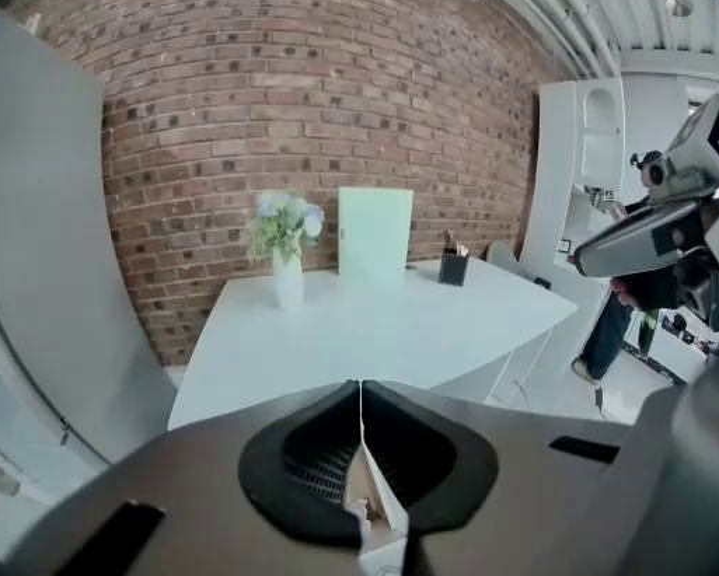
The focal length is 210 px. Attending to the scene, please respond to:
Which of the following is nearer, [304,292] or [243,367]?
[243,367]

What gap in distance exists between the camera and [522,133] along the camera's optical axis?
960 mm

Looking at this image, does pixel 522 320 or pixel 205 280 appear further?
pixel 205 280

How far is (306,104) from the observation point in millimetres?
567

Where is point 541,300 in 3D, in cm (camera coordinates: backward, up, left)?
(-67.1, -5.2, -69.9)

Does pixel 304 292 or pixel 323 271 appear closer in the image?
pixel 304 292

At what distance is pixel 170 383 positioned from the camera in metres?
0.72

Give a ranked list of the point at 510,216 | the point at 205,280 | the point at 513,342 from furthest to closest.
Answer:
the point at 510,216
the point at 205,280
the point at 513,342

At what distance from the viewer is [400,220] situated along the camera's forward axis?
2.290ft

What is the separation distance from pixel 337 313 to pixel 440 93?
1033 millimetres

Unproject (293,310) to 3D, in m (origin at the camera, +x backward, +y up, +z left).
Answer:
(-0.563, -0.062, 0.181)

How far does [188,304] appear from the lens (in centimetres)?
69.0

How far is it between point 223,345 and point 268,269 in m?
0.41

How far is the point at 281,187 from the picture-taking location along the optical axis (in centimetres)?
66.3

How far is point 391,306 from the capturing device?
24.03 inches

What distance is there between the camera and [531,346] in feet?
2.45

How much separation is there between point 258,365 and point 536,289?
40.63 inches

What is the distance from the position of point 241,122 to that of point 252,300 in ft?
1.91

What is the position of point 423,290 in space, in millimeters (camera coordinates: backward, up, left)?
(-711, -10, -222)

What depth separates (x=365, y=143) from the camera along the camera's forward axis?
70.2 cm

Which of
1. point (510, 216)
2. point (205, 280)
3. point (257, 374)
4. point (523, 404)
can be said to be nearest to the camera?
point (257, 374)

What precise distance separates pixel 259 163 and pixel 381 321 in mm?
639

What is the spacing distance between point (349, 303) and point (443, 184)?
2.448 feet
